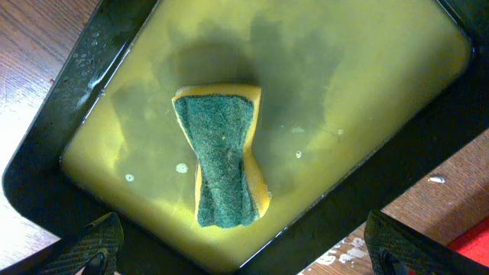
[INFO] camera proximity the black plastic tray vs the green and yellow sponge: the green and yellow sponge
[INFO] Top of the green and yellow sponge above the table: 3.9 cm
